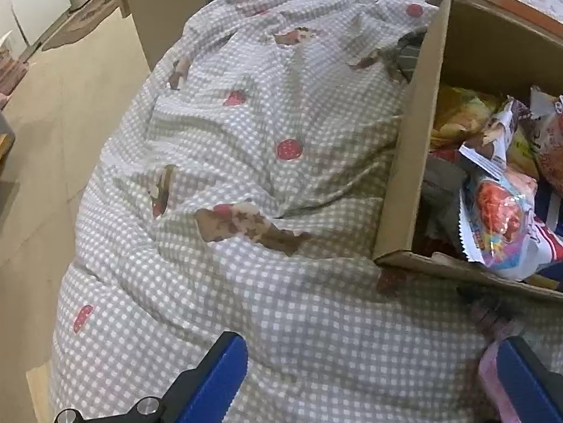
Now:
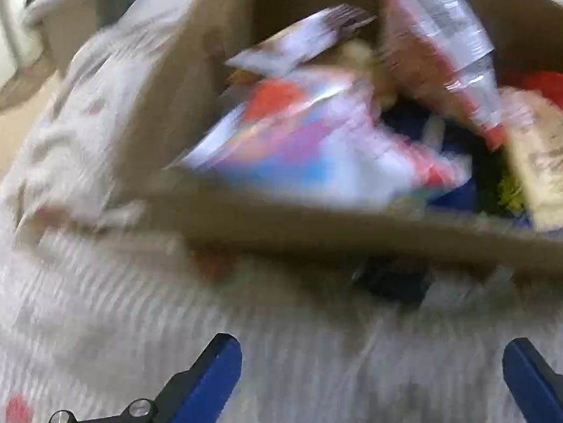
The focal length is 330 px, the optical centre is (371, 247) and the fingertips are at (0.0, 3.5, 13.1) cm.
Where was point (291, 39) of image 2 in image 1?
[499, 146]
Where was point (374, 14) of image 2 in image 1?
[530, 111]
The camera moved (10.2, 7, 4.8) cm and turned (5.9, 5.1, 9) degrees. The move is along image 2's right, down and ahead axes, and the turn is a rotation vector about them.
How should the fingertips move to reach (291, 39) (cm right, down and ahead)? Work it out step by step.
Same point in image 1: (499, 146)
Lens distortion: too large to triangulate
Estimated depth ≈ 14.8 cm
Right of the camera ≈ -4.3 cm
Down from the camera ≈ -11.1 cm
Offset = (right, down, depth) − fingertips = (-4.3, -11.1, 14.8) − (0.0, 3.5, 13.1) = (-4.3, -14.6, 1.7) cm
Between the fingers? no
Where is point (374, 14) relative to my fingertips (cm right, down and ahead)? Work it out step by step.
Same point in image 1: (530, 111)
Lens distortion: too large to triangulate
Estimated depth ≈ 21.7 cm
Right of the camera ≈ 0.2 cm
Down from the camera ≈ -18.7 cm
Offset = (right, down, depth) − fingertips = (0.2, -18.7, 21.7) − (0.0, 3.5, 13.1) = (0.2, -22.2, 8.6) cm
Between the fingers? no
